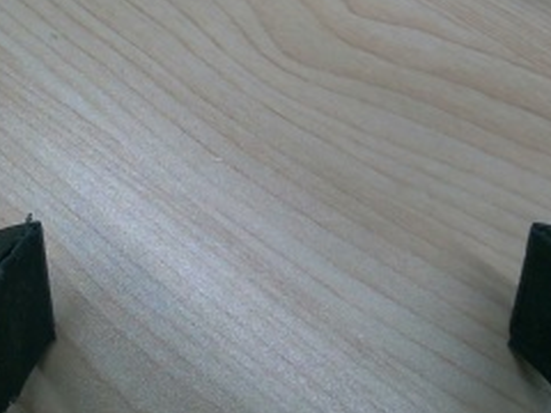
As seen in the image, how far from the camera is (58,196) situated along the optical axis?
0.108 m

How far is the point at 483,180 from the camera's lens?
11.6 centimetres

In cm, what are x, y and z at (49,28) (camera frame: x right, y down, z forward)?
(-6.2, -4.9, 13.1)

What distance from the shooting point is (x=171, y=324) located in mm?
96

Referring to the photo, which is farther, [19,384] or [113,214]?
[113,214]

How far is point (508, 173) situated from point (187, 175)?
7.3cm

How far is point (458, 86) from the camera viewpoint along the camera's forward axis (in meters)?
0.129

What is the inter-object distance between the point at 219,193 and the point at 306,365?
1.61 inches

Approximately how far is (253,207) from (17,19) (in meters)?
0.088

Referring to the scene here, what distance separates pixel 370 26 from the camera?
13.7 centimetres

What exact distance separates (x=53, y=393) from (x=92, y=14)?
0.100m

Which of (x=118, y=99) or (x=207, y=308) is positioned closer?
(x=207, y=308)

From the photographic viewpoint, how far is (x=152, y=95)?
0.122m

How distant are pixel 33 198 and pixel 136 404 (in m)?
0.051

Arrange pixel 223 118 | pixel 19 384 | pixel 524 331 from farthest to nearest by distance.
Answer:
pixel 223 118, pixel 524 331, pixel 19 384

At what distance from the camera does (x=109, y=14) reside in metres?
0.135

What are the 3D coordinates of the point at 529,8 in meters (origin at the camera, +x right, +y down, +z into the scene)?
(0.070, -0.055, 0.144)

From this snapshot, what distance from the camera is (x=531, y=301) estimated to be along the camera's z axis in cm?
8.2

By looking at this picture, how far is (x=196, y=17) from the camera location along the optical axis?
0.136 metres

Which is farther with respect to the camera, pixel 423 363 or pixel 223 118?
pixel 223 118

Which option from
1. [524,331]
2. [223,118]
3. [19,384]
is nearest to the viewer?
[19,384]

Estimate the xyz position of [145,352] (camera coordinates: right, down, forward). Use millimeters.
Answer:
(-25, 28, 93)

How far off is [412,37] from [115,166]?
8.4cm
